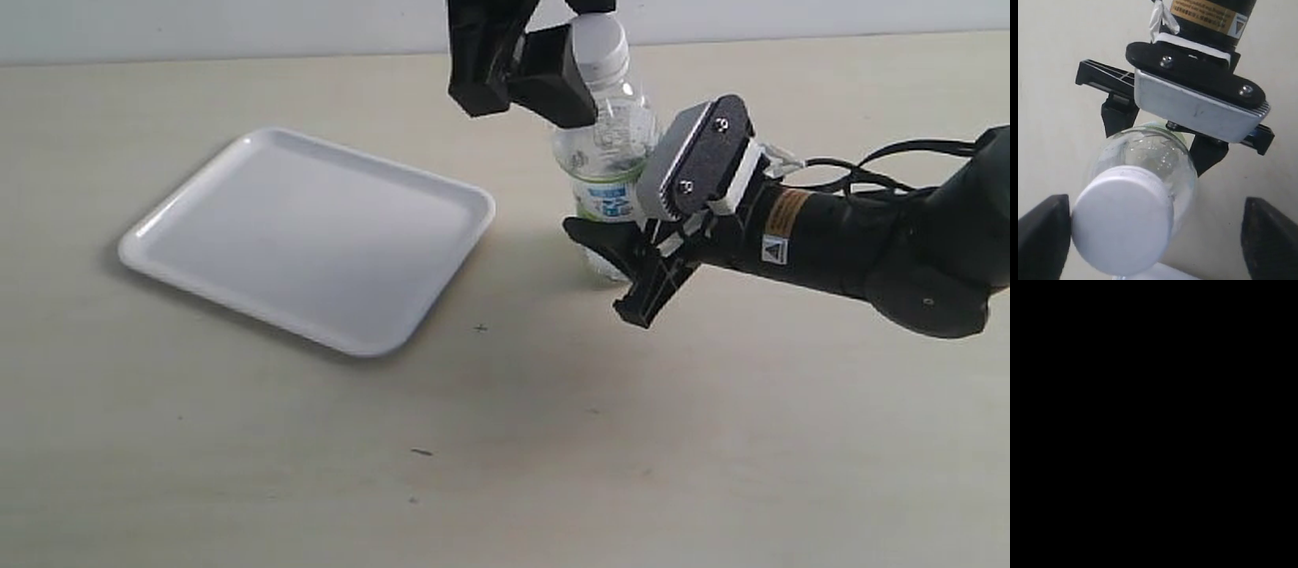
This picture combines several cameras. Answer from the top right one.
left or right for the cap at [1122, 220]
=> Looks like left.
